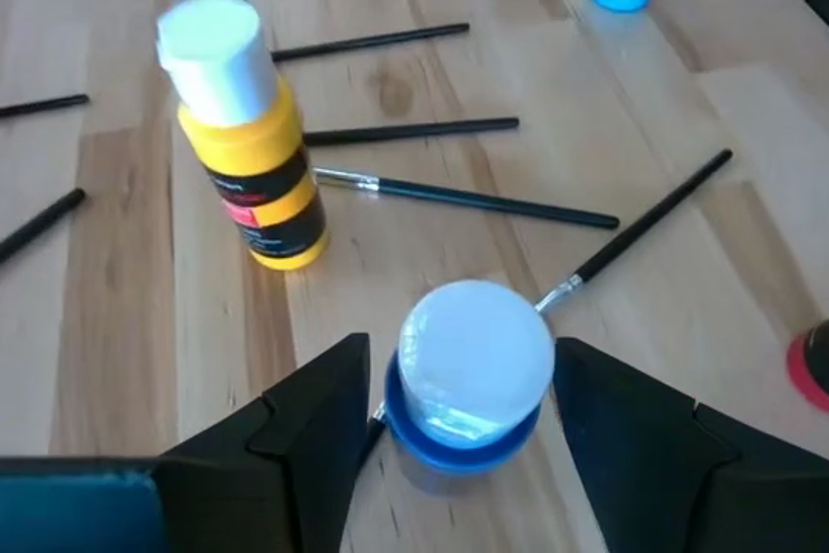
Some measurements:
Suppose the yellow bottle @ (257, 146) and the small blue bottle @ (472, 383) swapped spots. In the image, which side of the yellow bottle @ (257, 146) would the small blue bottle @ (472, 383) then be on: right or left?
Left.

In image pixels, stepping by dx = x of the yellow bottle @ (257, 146) minus x of the small blue bottle @ (472, 383) moves you which way, left or right?
Left.

